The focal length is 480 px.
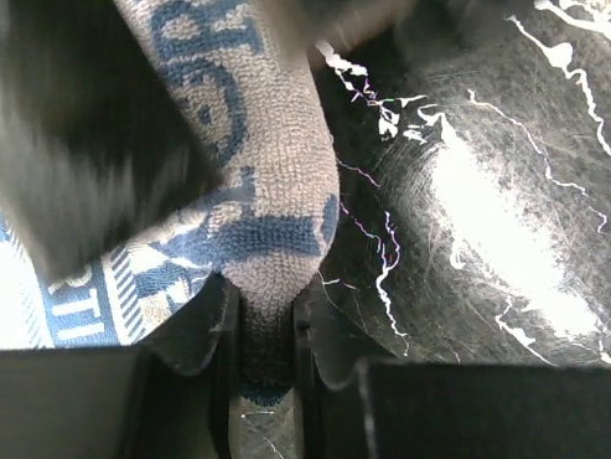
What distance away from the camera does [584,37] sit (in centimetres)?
14.5

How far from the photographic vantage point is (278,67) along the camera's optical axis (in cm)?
11.1

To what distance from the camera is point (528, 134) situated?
152 mm

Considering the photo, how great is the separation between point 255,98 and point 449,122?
0.238ft

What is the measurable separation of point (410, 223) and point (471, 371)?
130 millimetres

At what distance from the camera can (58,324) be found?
0.165 metres

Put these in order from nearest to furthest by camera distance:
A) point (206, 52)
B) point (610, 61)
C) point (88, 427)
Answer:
1. point (88, 427)
2. point (206, 52)
3. point (610, 61)

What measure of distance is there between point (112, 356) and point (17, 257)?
6.07 inches

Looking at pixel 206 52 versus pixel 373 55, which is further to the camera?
pixel 373 55

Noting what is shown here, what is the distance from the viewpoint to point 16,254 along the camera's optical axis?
168 millimetres

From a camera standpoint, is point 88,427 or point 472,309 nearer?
point 88,427

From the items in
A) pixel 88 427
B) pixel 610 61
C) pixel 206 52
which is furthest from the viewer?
pixel 610 61

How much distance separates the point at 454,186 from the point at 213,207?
83mm

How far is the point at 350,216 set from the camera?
0.165 metres

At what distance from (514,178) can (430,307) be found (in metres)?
0.050

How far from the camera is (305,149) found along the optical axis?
0.115m

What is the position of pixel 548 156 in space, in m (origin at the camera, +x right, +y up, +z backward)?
(0.075, 0.023, -0.153)

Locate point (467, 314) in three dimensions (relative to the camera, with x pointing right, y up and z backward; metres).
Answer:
(0.054, -0.028, -0.164)

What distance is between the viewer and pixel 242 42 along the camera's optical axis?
0.108 meters

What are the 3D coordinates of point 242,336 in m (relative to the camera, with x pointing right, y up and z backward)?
(-0.015, -0.025, -0.115)

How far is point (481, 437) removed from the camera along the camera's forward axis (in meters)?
0.032
